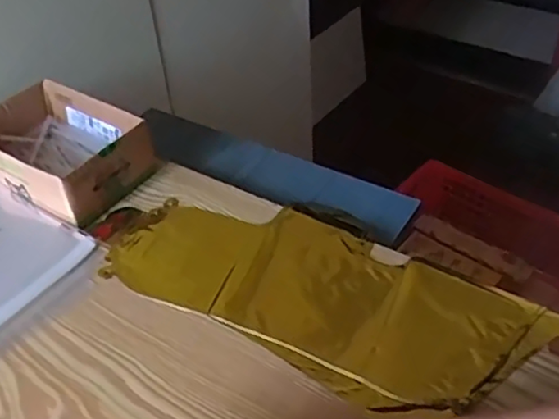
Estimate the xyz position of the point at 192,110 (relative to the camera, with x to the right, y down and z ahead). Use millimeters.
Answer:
(-224, -255, 1566)

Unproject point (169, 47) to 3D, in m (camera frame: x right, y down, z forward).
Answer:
(-0.283, -0.414, 1.565)

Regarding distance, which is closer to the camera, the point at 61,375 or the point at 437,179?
the point at 61,375

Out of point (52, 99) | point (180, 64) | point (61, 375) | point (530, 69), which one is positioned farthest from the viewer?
point (530, 69)

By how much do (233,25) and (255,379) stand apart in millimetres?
1214

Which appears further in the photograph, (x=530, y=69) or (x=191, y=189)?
(x=530, y=69)

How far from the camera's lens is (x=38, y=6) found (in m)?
0.98

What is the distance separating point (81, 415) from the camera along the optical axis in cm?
48.5

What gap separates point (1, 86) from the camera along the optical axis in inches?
39.31

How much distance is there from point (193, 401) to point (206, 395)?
12 mm

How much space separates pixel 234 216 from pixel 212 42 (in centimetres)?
101.5

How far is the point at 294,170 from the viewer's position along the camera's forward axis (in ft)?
2.50

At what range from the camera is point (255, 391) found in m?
0.49

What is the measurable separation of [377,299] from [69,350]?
10.94 inches

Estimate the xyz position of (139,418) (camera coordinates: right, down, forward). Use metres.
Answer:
(-0.110, 0.165, 0.479)

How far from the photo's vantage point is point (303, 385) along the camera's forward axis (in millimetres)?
494

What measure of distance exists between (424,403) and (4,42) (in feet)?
2.81

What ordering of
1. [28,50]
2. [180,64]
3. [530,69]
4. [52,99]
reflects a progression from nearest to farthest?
1. [52,99]
2. [28,50]
3. [180,64]
4. [530,69]

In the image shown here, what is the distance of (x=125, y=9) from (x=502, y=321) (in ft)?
2.67

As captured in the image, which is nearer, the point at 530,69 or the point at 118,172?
the point at 118,172

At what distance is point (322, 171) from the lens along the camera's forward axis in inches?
29.61

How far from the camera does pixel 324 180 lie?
2.444 feet

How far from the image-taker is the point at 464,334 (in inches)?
20.37
